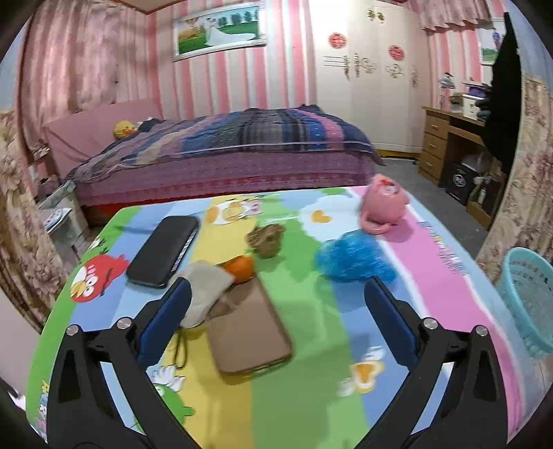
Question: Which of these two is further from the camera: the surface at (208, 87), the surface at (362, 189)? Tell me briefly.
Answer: The surface at (208, 87), by depth.

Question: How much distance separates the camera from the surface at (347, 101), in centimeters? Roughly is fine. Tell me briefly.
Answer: 206 cm or so.

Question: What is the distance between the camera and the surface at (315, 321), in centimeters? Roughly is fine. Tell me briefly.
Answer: I'd say 21 cm.

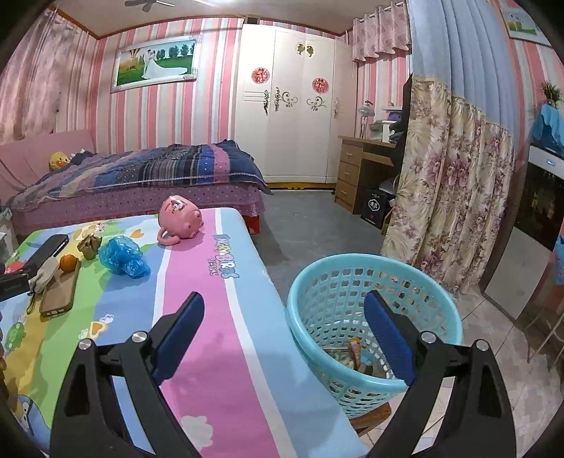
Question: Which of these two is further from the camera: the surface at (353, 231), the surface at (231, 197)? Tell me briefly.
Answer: The surface at (353, 231), by depth.

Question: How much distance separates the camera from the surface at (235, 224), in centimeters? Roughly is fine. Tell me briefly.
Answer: 48 cm or so.

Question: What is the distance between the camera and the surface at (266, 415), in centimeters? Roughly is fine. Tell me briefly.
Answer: I'd say 14 cm.

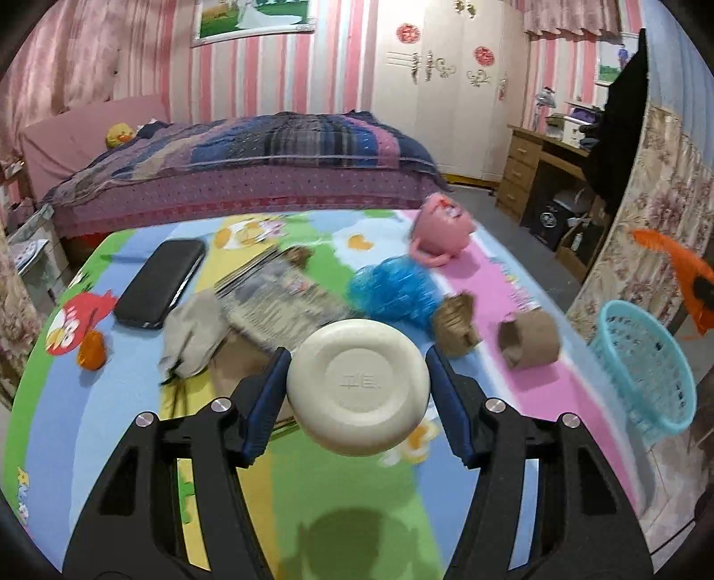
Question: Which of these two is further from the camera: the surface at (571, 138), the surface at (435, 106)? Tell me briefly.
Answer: The surface at (435, 106), by depth.

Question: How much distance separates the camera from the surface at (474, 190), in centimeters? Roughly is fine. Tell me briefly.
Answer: 240 cm or so.

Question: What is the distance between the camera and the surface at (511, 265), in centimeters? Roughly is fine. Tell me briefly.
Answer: I'd say 37 cm.

